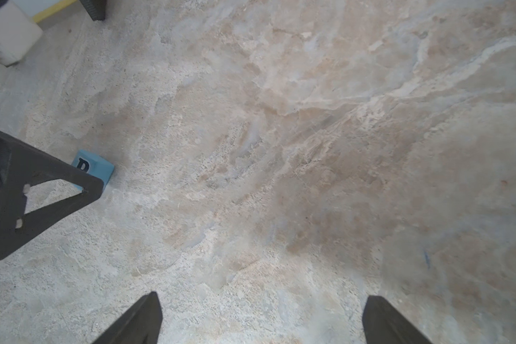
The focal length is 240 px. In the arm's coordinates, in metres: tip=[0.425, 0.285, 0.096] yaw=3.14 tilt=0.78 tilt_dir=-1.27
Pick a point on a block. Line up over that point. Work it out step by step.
Block: pixel (91, 163)
Spot straight below the gripper: (292, 278)
Offset right in the picture ≈ -0.175 m
Offset up in the picture ≈ 0.085 m
Picture right, in the arm's axes = (cos(yaw), sin(yaw)) = (cos(3.14), sin(3.14)) = (-1.000, 0.002)
Picture up, in the arm's axes = (-sin(yaw), cos(yaw)) = (-0.002, -1.000)
Move = offset right × picture right + offset up × picture up = -0.175 × (-1.000, 0.002) + 0.085 × (-0.002, -1.000) = (0.175, -0.085) m
Goal = tip + move = (0.425, 0.285) + (0.175, -0.085) = (0.600, 0.200) m
Length of the move = √(0.175² + (-0.085)²) = 0.195 m
Lined up before moving (within 0.02 m)? 0.195 ≥ 0.02, so no
